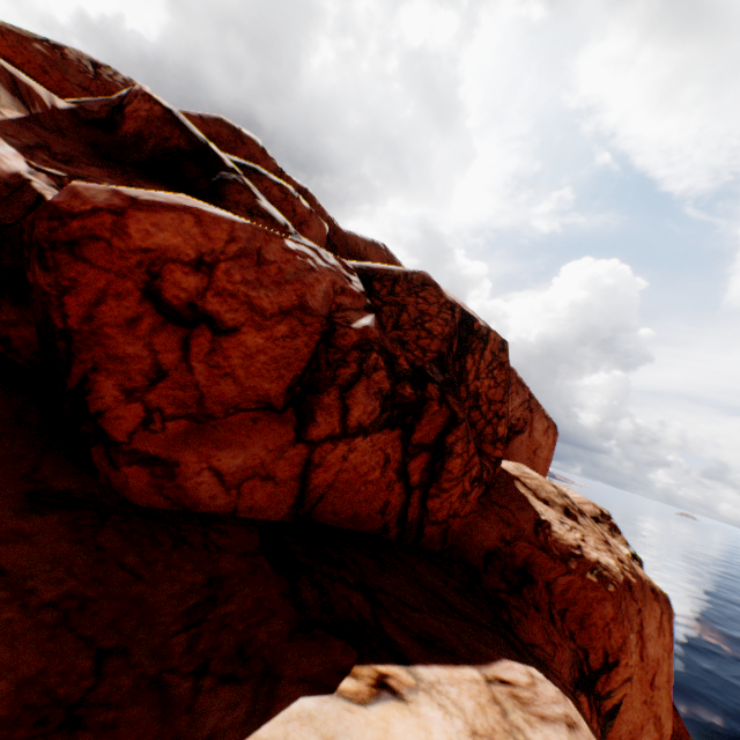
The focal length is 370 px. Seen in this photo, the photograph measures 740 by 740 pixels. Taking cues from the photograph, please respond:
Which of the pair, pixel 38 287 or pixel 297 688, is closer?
pixel 297 688

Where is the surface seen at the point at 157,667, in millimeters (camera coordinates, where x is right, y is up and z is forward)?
(-2269, -3184, 3957)

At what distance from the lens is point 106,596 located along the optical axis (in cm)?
454

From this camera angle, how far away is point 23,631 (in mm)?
3809

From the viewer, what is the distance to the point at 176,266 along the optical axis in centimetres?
670

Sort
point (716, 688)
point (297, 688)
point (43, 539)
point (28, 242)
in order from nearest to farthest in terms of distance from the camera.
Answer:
point (297, 688), point (43, 539), point (28, 242), point (716, 688)

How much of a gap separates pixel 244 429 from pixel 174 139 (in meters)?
13.8

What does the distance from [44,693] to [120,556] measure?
1813 mm

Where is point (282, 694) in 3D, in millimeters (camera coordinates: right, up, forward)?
(-926, -3439, 3924)

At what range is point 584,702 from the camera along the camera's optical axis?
36.1 ft

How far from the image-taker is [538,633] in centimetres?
1060

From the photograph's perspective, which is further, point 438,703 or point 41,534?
point 41,534

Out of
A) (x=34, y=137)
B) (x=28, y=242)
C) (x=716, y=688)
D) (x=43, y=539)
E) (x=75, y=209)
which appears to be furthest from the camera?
(x=716, y=688)

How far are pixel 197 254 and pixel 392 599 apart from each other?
6.94 m

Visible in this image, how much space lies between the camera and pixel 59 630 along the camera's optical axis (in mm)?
3957

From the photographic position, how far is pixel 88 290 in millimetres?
6344

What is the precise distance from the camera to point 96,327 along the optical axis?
6.52 metres

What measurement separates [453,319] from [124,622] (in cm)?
1027

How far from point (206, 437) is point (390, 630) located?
4.58 metres

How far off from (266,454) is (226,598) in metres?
2.70

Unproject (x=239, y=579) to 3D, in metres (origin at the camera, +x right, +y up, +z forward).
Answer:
(-1.94, -3.14, 5.53)

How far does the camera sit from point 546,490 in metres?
17.0

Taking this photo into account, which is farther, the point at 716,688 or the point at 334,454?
the point at 716,688
